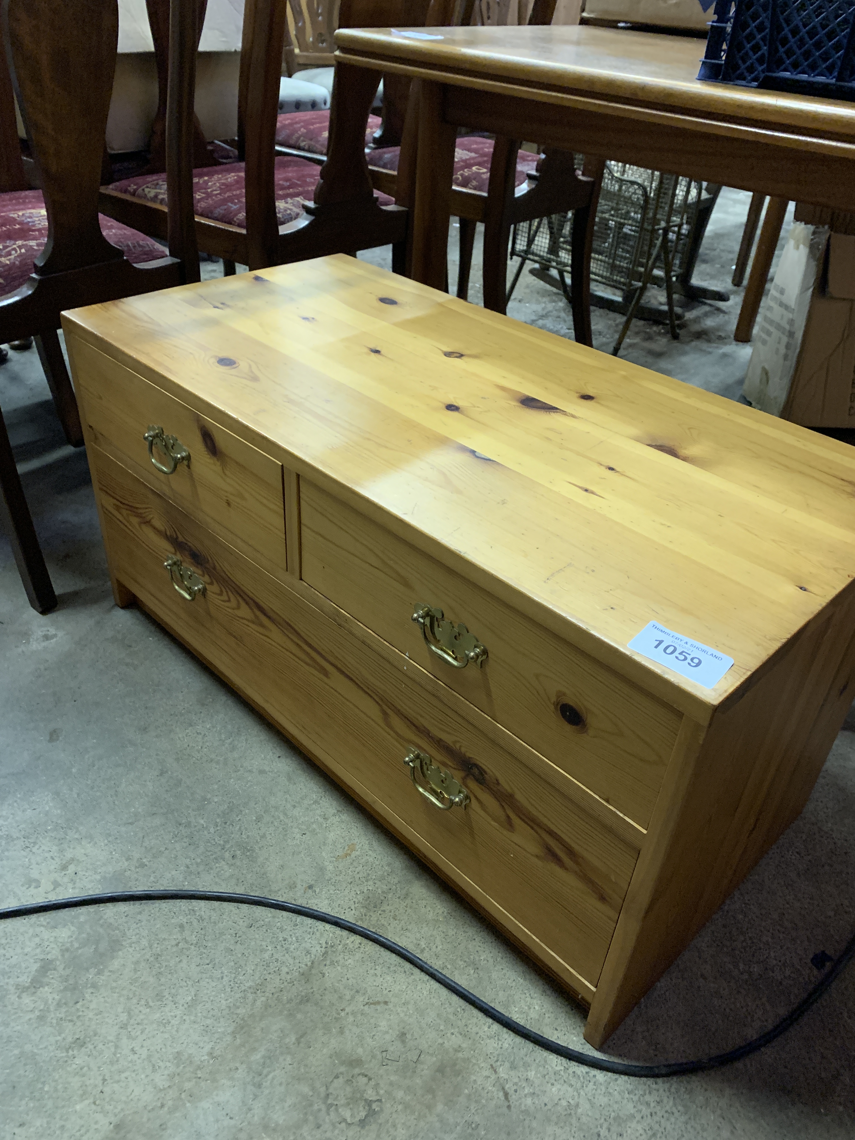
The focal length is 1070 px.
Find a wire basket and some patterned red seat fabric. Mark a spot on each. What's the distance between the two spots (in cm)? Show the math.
Wire basket: pixel (620, 228), depth ≈ 221.8 cm
Patterned red seat fabric: pixel (230, 189), depth ≈ 165.1 cm
Difference in the image plane ≈ 71.5 cm
Depth difference = 221.8 - 165.1 = 56.7 cm
Total distance = sqrt(difference in the image plane^2 + depth difference^2) = sqrt(71.5^2 + 56.7^2) = 91.3 cm
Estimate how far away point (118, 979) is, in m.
1.07
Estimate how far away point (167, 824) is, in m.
1.19
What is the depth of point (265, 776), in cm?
123.4
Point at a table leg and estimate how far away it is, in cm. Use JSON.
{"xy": [433, 189], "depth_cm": 154.7}
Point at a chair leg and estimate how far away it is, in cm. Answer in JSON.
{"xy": [585, 256], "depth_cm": 193.8}
